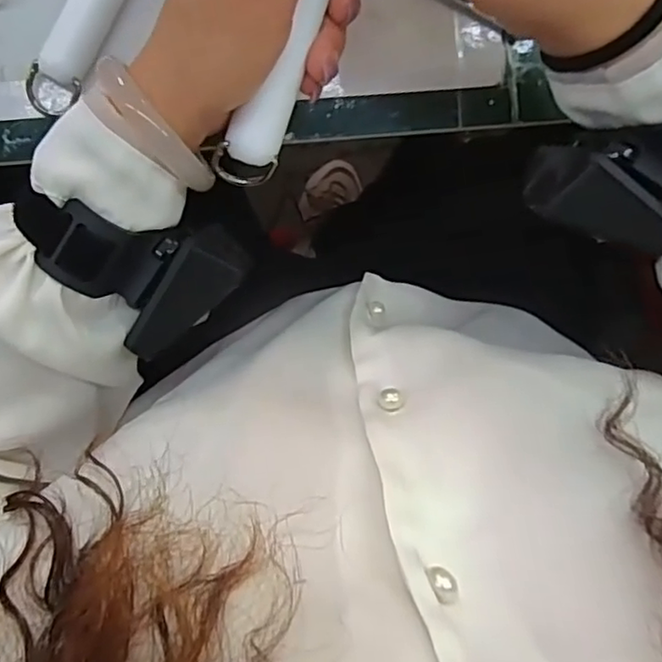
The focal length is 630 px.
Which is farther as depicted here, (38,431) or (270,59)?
(38,431)

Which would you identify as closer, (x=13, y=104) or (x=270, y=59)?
(x=270, y=59)

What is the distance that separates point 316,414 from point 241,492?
5.1 cm

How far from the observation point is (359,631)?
0.19 m

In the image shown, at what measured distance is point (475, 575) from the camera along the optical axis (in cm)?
20.9

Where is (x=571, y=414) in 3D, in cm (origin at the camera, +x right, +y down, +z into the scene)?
(7.7, 2.6, 23.6)

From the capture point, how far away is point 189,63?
0.22 meters

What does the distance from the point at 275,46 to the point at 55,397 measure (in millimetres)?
180

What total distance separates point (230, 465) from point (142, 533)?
4.1 cm

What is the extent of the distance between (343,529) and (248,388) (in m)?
0.06

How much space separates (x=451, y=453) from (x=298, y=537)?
6.0 centimetres

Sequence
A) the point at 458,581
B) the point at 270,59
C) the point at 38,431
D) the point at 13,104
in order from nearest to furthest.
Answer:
the point at 458,581, the point at 270,59, the point at 38,431, the point at 13,104

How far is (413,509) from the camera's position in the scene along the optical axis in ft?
0.71

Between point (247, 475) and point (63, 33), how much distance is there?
233 millimetres

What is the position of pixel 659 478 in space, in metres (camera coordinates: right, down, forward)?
(0.094, 0.042, 0.219)

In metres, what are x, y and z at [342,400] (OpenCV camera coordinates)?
(0.001, 0.026, 0.260)

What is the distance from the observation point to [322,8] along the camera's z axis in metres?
0.25

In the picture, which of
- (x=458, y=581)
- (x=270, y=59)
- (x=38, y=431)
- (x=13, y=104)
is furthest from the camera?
(x=13, y=104)

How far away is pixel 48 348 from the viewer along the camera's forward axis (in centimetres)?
25.4

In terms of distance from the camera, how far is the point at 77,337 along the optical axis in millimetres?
261

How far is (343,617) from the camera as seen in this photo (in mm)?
196

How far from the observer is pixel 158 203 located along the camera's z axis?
251mm
